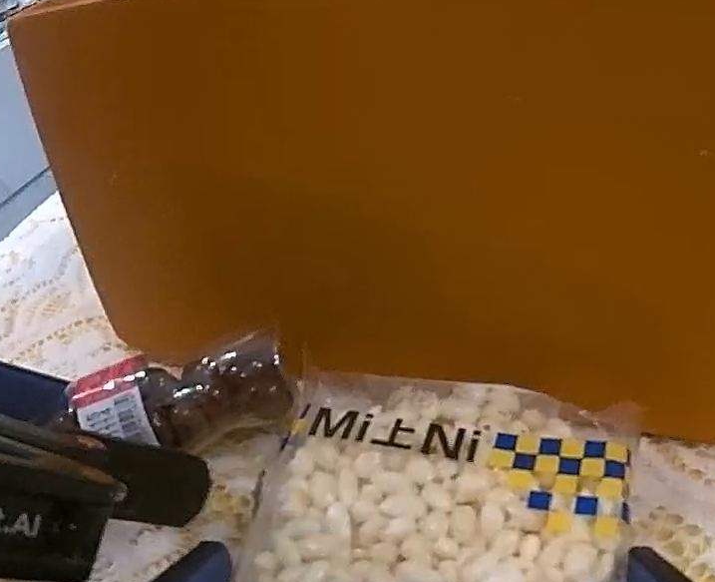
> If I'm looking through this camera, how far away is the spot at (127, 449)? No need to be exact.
6 inches
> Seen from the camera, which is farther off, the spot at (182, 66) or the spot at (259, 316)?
the spot at (259, 316)
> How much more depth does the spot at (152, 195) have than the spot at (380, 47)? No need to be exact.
2 inches
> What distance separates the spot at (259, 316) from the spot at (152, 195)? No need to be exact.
2 inches
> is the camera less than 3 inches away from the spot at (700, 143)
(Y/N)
N
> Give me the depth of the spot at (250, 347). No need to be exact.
7 inches
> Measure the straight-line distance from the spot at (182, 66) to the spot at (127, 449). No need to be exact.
3 inches
